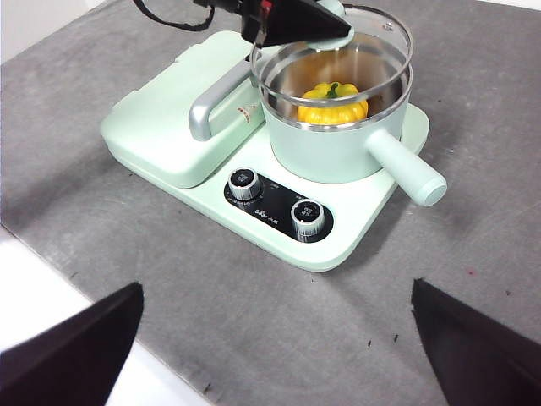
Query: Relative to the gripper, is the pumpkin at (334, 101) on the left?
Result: No.
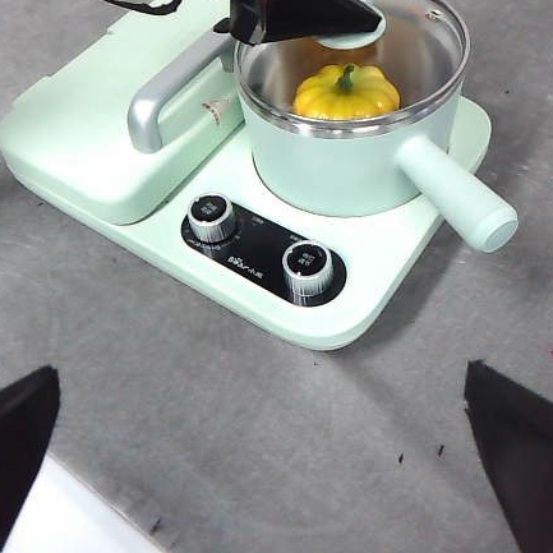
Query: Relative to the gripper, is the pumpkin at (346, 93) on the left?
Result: No.
